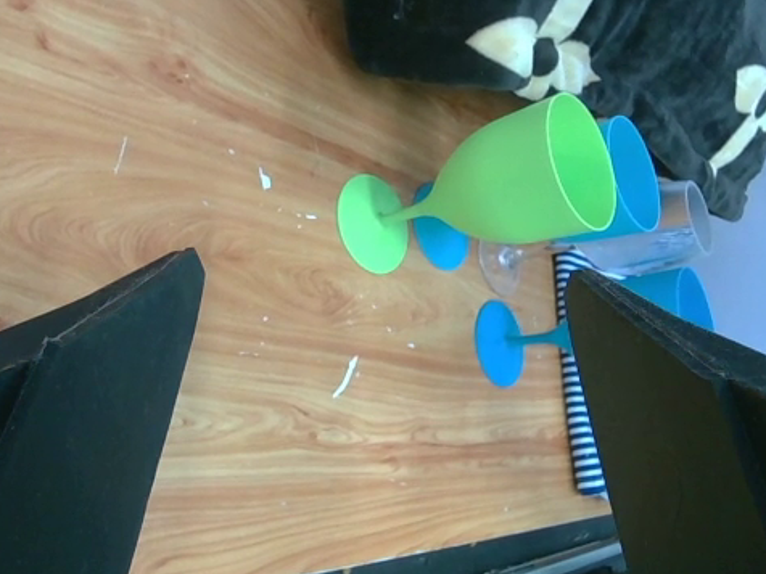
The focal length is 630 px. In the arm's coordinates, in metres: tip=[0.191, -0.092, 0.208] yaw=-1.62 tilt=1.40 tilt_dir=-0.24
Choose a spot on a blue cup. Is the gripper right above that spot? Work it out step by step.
Blue cup: pixel (676, 290)
Where the gripper would land: (42, 366)
Error right in the image ≈ 0.340 m
Error up in the image ≈ 0.086 m
Image right, in the arm's axes = (cos(yaw), sin(yaw)) = (cos(-1.62), sin(-1.62)) = (-0.049, -0.999)
Image up, in the arm's axes = (-sin(yaw), cos(yaw)) = (0.999, -0.049)
Move = error right · image right + error up · image up = 0.340 · (-0.049, -0.999) + 0.086 · (0.999, -0.049) = (0.069, -0.344) m
Target = tip + move = (0.191, -0.092) + (0.069, -0.344) = (0.260, -0.436) m
Length of the move = √(0.069² + (-0.344)²) = 0.351 m
Lined up (within 0.02 m)? 0.351 ≥ 0.02, so no
